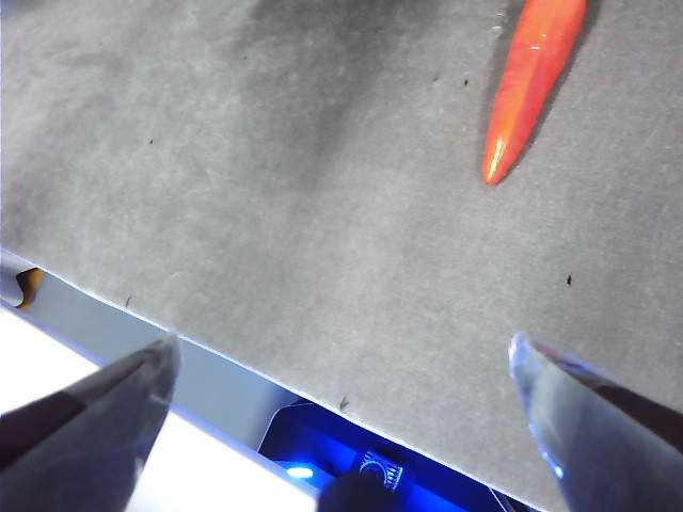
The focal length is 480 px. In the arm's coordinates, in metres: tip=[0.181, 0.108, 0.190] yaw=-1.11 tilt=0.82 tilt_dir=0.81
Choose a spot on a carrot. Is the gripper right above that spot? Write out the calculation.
Carrot: pixel (549, 26)
Spot straight below the gripper: (450, 406)
Offset right in the image ≈ 0.087 m
Offset up in the image ≈ 0.228 m
Image right, in the arm's axes = (cos(yaw), sin(yaw)) = (cos(-1.11), sin(-1.11)) = (0.445, -0.896)
Image up, in the arm's axes = (-sin(yaw), cos(yaw)) = (0.896, 0.445)
Move = offset right × image right + offset up × image up = 0.087 × (0.445, -0.896) + 0.228 × (0.896, 0.445) = (0.243, 0.024) m
Goal = tip + move = (0.181, 0.108) + (0.243, 0.024) = (0.424, 0.132) m
Length of the move = √(0.243² + 0.024²) = 0.244 m
Lined up (within 0.02 m)? 0.244 ≥ 0.02, so no
